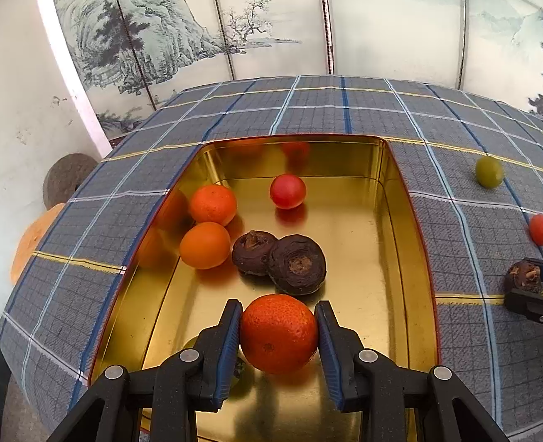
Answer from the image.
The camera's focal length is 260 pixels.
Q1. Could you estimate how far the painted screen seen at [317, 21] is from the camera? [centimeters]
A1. 67.7 cm or so.

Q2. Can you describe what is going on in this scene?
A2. A black two-fingered gripper is around a round orange fruit in a shiny gold-lined container on a cloth-covered table. Other small round items lie in the container and on the table to the right. Behind the table are pale panels painted with a landscape.

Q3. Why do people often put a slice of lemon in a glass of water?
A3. It gives the water a fresh, slightly sour taste.

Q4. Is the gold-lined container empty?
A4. No, there are several round items inside it.

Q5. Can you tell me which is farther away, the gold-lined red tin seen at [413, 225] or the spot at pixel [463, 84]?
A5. The spot at pixel [463, 84] lies farther out.

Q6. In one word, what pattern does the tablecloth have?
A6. Checked

